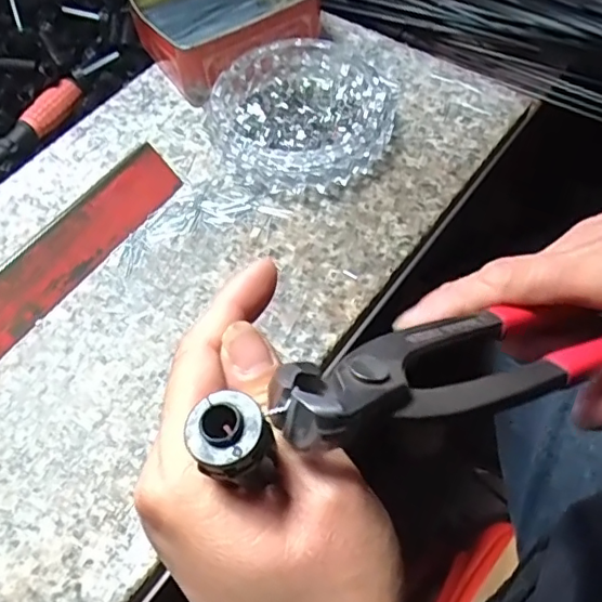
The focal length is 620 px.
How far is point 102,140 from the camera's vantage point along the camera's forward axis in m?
0.449

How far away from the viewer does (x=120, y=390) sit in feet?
1.138

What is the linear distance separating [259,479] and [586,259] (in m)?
0.133

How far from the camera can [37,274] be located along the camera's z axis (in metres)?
0.372

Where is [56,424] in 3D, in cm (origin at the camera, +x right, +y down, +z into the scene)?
(-13.2, 6.7, 33.8)

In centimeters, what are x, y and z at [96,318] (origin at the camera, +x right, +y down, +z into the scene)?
(-12.1, 1.1, 37.1)

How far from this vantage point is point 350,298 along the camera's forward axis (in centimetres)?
37.2

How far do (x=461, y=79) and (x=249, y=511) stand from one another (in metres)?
0.401

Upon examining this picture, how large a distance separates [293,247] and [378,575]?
0.256m

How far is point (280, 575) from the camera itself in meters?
0.151

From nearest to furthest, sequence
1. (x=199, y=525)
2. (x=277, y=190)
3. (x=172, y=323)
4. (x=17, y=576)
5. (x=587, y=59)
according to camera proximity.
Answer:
(x=199, y=525), (x=17, y=576), (x=172, y=323), (x=277, y=190), (x=587, y=59)

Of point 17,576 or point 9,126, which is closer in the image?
point 17,576

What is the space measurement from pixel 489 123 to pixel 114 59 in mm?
283

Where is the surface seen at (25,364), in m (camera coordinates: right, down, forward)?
(-0.158, 0.036, 0.358)

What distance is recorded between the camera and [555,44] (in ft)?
1.568

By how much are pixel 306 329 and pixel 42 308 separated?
158mm

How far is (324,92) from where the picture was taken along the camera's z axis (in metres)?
0.449

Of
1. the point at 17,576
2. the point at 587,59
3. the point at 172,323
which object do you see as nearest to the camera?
the point at 17,576

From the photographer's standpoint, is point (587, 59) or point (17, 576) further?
point (587, 59)

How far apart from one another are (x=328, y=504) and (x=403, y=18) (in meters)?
0.453

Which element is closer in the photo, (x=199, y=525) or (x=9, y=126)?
(x=199, y=525)

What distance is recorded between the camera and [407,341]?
187 mm

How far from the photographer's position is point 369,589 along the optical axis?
0.520 feet
